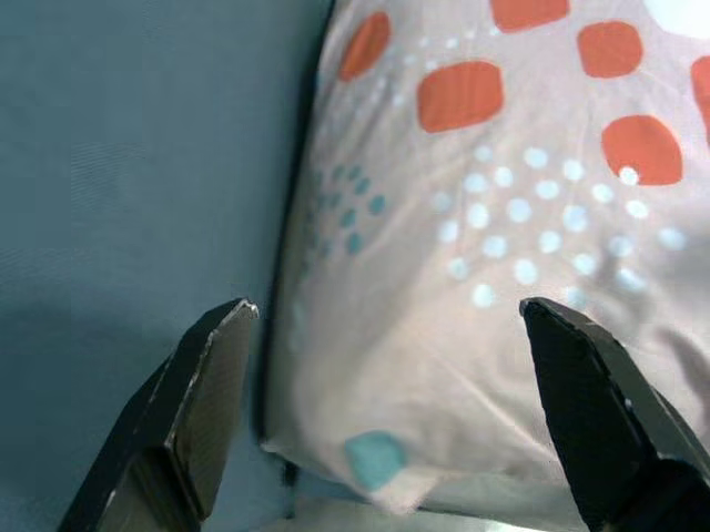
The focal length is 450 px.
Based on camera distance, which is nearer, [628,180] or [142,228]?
[142,228]

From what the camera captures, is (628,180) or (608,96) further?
(608,96)

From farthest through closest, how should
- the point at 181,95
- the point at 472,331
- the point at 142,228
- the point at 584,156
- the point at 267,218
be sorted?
the point at 267,218 → the point at 584,156 → the point at 472,331 → the point at 181,95 → the point at 142,228

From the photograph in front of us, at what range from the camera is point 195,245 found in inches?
9.53

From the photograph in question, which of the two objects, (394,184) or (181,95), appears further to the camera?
(394,184)

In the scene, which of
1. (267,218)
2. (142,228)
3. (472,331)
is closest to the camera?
(142,228)

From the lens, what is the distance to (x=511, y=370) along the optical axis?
24.0 cm

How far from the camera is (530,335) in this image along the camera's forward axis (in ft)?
0.354

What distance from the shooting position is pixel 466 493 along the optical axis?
317 millimetres

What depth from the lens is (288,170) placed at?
0.420m

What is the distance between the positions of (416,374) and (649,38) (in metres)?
0.266

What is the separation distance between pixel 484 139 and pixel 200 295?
19.7cm

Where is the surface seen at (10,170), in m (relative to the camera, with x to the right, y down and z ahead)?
(-0.097, -0.027, 0.124)

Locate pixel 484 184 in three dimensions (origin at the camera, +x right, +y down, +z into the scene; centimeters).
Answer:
(7.4, -5.1, 27.5)

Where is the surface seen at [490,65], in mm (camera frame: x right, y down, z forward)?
(89, -139, 310)

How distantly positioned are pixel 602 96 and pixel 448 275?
0.505 ft

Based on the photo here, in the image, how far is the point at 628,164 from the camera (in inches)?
10.41

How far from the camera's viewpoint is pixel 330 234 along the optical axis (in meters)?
0.316

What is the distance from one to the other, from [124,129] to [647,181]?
269 mm

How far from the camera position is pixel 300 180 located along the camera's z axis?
418 millimetres

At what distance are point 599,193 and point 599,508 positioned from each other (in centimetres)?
22.3

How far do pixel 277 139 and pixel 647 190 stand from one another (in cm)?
26.8

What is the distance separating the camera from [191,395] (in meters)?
0.075
